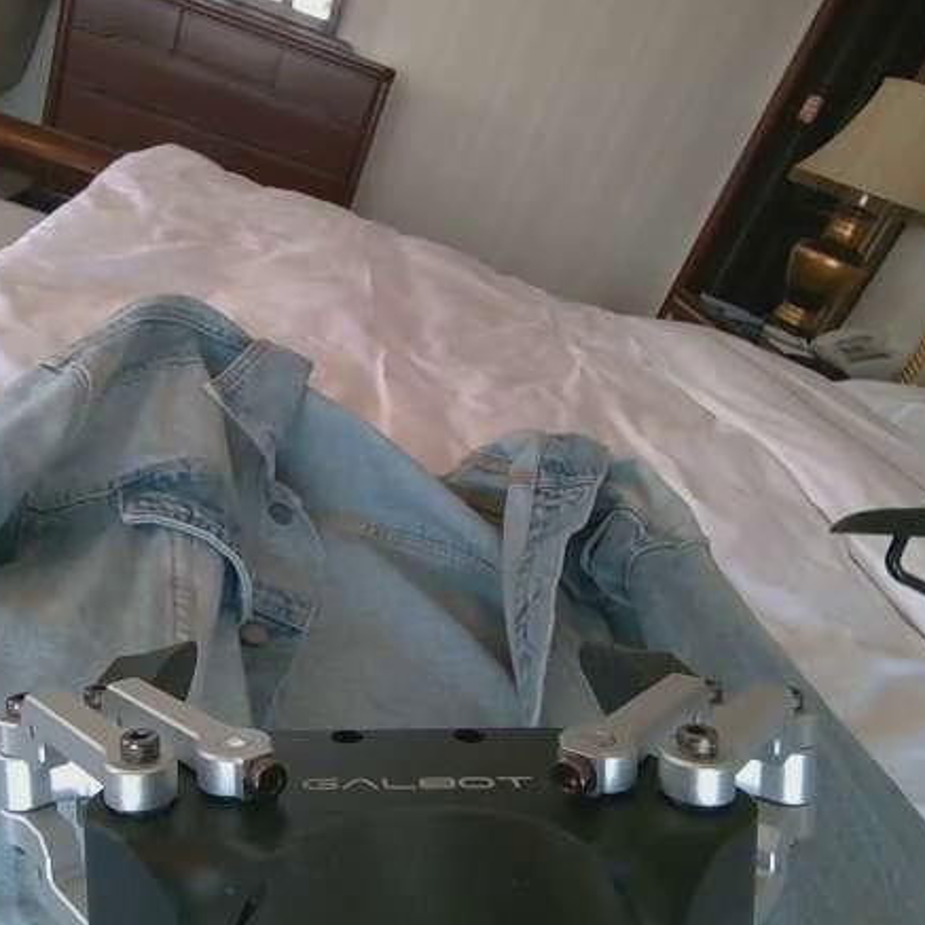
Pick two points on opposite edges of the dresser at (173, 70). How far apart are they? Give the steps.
Real span ≈ 115.6 cm
Opposite edges: (59, 43), (378, 119)
Span in pixels = sqrt((378 - 59)^2 + (119 - 43)^2) = 328 px
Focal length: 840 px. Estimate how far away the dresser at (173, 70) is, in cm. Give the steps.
Distance from the camera = focal length * real span / span in pixels = 840 * 115.6 / 328 = 296.0 cm
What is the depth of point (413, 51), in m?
3.444
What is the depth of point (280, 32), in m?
2.922
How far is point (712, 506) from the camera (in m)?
0.935
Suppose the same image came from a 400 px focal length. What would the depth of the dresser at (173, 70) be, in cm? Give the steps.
Distance from the camera = focal length * real span / span in pixels = 400 * 115.6 / 328 = 141.0 cm
